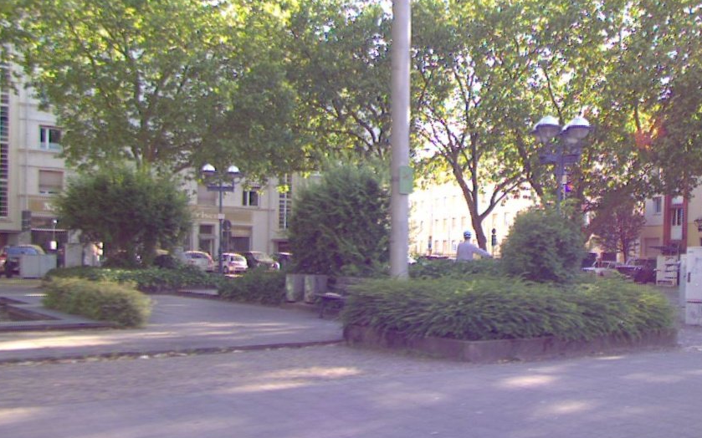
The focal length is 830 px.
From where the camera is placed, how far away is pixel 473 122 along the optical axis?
180 feet

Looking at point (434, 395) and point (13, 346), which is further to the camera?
point (13, 346)

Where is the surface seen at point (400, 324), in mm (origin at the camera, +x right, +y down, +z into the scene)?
(707, 1430, 11602)

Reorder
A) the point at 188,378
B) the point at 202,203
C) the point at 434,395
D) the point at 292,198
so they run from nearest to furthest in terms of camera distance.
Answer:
the point at 434,395
the point at 188,378
the point at 292,198
the point at 202,203

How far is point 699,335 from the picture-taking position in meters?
13.7

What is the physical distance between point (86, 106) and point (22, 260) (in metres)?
10.3

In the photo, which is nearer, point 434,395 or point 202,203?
point 434,395

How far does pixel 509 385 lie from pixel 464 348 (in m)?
2.13

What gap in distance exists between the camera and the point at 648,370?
31.3 feet

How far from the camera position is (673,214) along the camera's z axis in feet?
214

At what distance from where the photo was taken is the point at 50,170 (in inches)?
2342

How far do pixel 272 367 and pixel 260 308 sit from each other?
8934 millimetres

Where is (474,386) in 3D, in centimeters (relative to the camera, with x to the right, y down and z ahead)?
(125, 162, 817)

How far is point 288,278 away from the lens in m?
19.4

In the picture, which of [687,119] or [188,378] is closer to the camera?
[188,378]

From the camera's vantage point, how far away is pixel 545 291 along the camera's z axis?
37.8 feet

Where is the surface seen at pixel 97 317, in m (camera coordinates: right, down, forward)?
(-4.06, 1.53, 13.72)

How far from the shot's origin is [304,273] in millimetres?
19205

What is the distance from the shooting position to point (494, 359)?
10239mm

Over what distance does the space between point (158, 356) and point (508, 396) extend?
485 centimetres

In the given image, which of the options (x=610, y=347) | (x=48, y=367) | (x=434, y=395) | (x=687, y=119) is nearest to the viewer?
(x=434, y=395)

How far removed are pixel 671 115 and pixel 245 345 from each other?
3000 centimetres

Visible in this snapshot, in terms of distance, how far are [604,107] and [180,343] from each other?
130 ft
